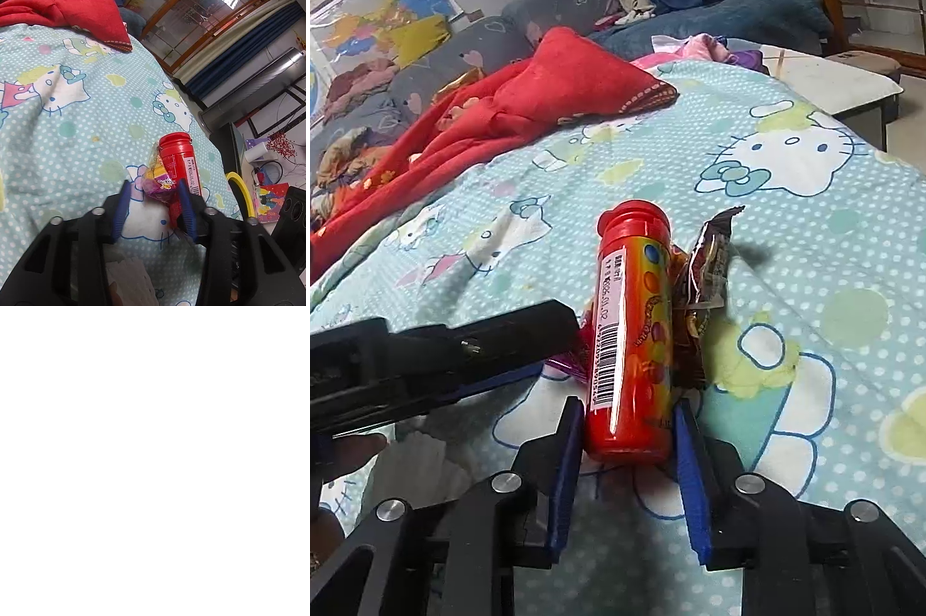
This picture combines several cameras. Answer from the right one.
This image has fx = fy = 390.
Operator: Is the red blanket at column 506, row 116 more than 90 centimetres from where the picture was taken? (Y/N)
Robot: N.
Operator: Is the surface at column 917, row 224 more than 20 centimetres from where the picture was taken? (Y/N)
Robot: N.
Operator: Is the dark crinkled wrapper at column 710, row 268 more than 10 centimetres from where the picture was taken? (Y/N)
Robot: Y.
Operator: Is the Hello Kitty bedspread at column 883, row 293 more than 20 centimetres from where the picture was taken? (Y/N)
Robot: N.
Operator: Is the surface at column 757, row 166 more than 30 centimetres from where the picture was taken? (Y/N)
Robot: N.
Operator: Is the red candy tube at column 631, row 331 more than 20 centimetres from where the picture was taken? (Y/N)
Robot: N.
